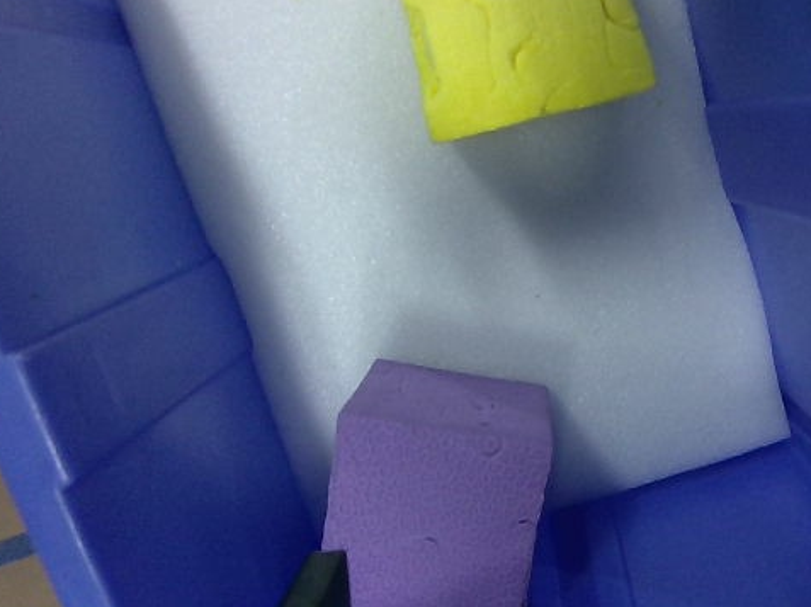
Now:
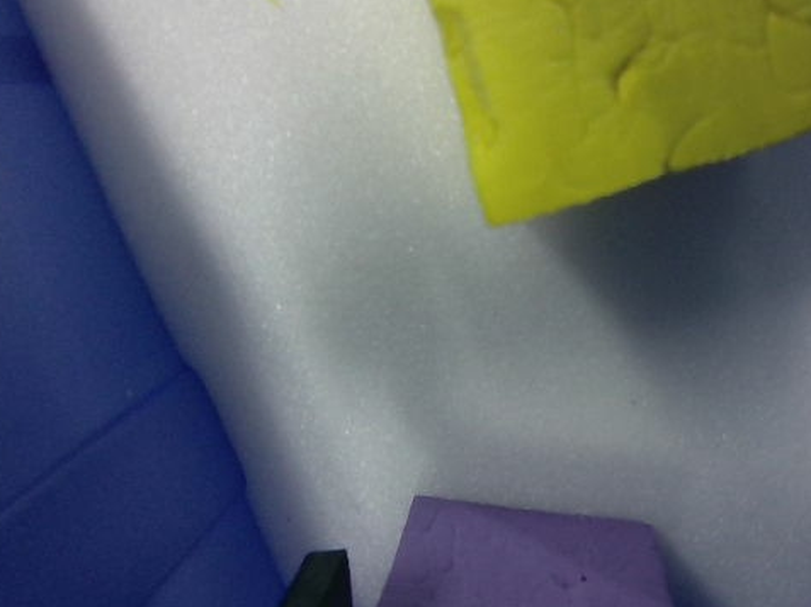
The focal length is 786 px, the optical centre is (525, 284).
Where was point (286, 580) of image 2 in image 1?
[278, 422]
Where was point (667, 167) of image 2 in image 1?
[543, 111]
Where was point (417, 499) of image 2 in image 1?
[378, 360]
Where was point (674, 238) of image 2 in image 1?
[569, 179]
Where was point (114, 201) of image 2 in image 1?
[172, 131]
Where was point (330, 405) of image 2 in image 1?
[319, 289]
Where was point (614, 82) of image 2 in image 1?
[512, 57]
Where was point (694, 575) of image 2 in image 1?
[578, 427]
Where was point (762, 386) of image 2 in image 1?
[629, 289]
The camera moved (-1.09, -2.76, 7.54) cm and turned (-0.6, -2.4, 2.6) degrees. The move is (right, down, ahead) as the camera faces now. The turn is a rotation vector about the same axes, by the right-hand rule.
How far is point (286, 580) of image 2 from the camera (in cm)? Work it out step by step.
Same point in image 1: (278, 422)
Lens distortion: small
With the camera's turn undone = (278, 422) rotated by (0.6, 2.4, -2.6) degrees = (320, 422)
Shift in y = 422 − 580 = -158 px
Pixels from centre = 422 − 284 = 138 px
Depth = (focal length × move down − pixels from centre × move ahead) / shift = (786 × (-2.76) − 138 × 7.54) / (-158) = (-2169.36 − 1040.52) / (-158) = -3209.88 / (-158) = 20.3 cm
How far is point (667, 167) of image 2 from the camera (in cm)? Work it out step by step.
Same point in image 1: (543, 111)
Lens distortion: small
With the camera's turn undone = (543, 111) rotated by (0.6, 2.4, -2.6) degrees = (568, 101)
Shift in x = 568 − 667 = -99 px
Pixels from centre = 568 − 525 = 43 px
Depth = (focal length × move right − pixels from centre × move ahead) / shift = (786 × (-1.09) − 43 × 7.54) / (-99) = (-856.74 − 324.22) / (-99) = -1180.96 / (-99) = 11.9 cm
